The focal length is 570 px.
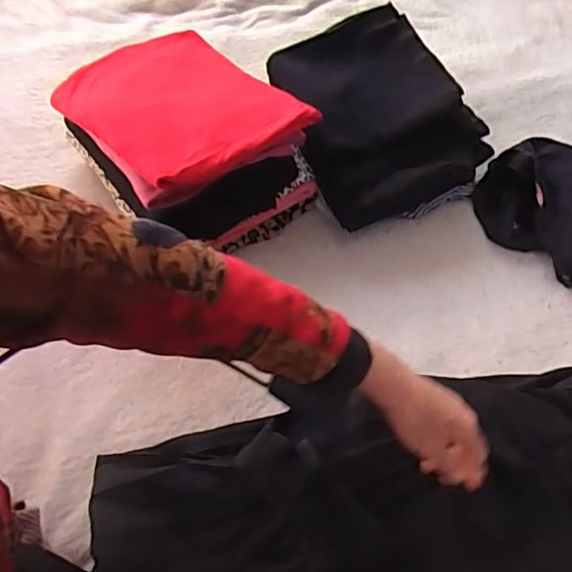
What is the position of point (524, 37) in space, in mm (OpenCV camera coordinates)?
(343, -357, 819)

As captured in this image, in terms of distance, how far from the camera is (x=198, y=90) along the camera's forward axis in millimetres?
613

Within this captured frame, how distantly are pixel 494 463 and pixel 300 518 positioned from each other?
0.187 metres

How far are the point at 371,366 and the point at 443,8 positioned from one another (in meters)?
0.660

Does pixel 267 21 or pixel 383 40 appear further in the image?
pixel 267 21

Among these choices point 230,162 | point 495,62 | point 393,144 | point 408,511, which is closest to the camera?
point 408,511

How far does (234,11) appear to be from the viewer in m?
0.873

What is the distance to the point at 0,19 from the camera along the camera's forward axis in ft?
2.903

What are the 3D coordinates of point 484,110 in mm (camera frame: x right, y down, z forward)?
(257, -227, 739)

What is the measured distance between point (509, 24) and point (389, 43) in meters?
0.287

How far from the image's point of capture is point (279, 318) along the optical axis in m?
0.408

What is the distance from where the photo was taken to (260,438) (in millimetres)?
529

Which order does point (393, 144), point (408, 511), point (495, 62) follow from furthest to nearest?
point (495, 62) → point (393, 144) → point (408, 511)

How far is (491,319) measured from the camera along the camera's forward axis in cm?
61.3

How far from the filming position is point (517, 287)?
0.629m

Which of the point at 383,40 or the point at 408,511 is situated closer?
the point at 408,511

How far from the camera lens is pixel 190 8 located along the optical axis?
881 millimetres

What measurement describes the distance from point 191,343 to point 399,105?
0.385m

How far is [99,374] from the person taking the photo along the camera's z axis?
0.605 metres

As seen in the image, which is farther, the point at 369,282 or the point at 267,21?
the point at 267,21

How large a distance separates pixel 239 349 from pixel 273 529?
0.553 ft

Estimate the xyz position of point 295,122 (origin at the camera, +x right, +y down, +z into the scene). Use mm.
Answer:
(10, -167, 580)

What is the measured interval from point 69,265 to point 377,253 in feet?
1.343
